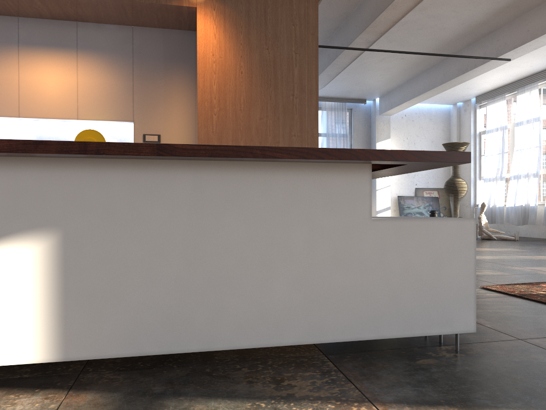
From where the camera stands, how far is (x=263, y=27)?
4.15 meters

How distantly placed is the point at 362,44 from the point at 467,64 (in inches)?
112

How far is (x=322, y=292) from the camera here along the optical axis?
6.91ft

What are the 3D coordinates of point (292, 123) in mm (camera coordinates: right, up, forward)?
(-7, 819, 4218)

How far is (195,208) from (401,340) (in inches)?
52.4

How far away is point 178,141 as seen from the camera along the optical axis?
14.9ft

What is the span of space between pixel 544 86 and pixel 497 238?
3899mm

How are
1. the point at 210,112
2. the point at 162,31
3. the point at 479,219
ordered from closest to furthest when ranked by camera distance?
the point at 210,112
the point at 162,31
the point at 479,219

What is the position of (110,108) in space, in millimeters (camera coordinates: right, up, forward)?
(-1704, 992, 4394)

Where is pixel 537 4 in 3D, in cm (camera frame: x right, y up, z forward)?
(389, 336, 752)

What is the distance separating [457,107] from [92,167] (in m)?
14.3

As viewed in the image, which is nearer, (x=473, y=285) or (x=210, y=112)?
(x=473, y=285)

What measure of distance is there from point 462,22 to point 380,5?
7.63 feet

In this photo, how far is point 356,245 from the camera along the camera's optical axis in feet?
7.01

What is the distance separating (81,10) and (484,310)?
4.07m

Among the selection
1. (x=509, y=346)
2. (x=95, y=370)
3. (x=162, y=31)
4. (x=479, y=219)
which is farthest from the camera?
(x=479, y=219)

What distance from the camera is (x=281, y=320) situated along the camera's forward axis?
2062mm

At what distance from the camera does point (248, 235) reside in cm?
203

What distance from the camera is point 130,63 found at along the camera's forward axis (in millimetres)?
4431

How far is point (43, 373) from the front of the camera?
6.70ft

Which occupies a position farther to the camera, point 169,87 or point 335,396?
point 169,87

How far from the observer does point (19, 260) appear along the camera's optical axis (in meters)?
1.83

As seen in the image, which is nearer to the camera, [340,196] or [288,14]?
[340,196]
